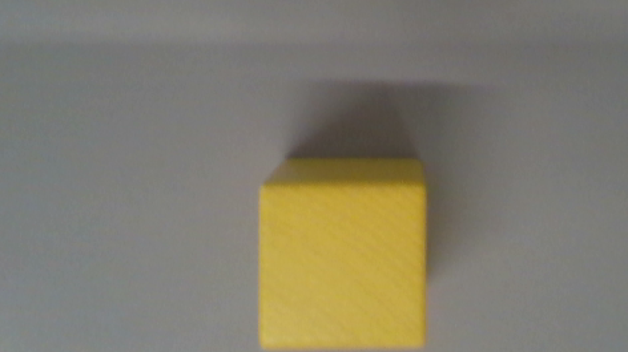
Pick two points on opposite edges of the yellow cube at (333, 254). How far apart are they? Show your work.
Actual size ≈ 4.3 cm
Edge pixels: (260, 254), (425, 254)
Size in pixels = 425 - 260 = 165 px
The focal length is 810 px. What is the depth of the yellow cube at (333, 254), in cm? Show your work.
Distance = focal length · actual size / size in pixels = 810 · 4.3 / 165 = 21.1 cm
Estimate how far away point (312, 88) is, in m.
0.251
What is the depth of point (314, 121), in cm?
25.3
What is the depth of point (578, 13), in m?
0.248
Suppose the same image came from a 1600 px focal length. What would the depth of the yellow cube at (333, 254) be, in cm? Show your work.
Distance = focal length · actual size / size in pixels = 1600 · 4.3 / 165 = 41.7 cm
